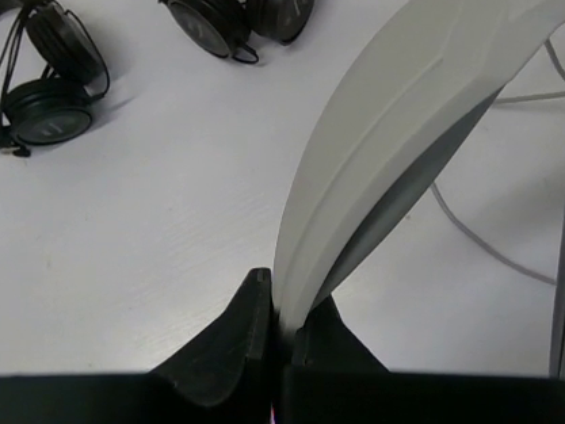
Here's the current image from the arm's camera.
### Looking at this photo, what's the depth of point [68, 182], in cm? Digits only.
48.9

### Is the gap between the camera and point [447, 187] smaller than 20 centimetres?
No

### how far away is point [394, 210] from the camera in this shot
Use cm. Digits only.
10.6

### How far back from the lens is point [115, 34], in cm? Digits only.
50.6

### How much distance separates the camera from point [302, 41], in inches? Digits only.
18.6

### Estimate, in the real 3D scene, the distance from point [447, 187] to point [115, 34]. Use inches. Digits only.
13.1

